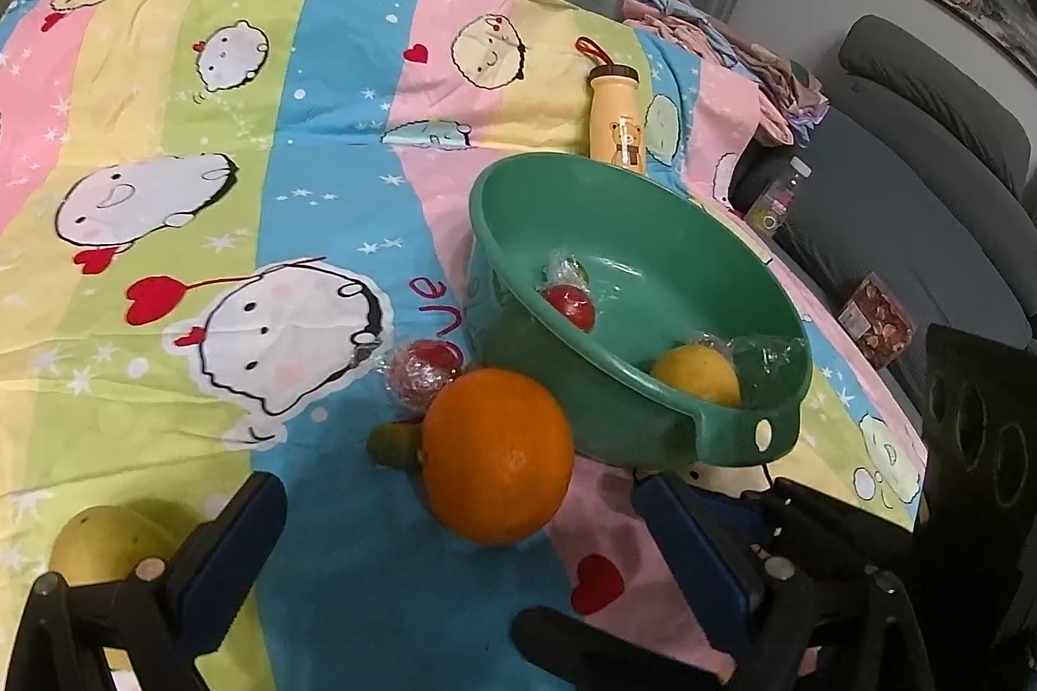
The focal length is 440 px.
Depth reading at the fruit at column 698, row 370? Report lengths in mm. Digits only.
200
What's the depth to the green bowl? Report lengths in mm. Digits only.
297
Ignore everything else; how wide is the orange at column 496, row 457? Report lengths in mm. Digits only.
53
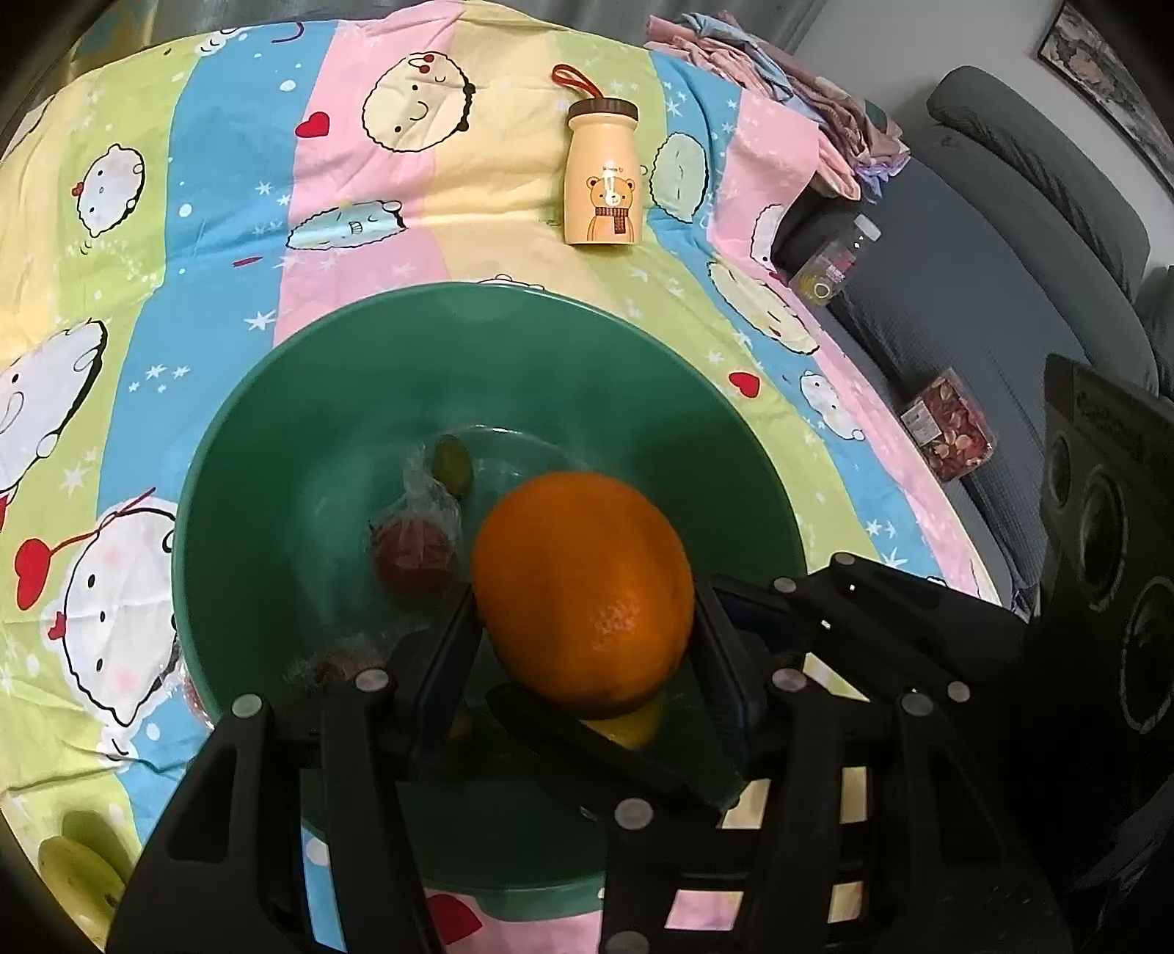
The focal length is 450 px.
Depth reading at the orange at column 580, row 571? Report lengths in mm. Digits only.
94
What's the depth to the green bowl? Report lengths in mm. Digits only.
202
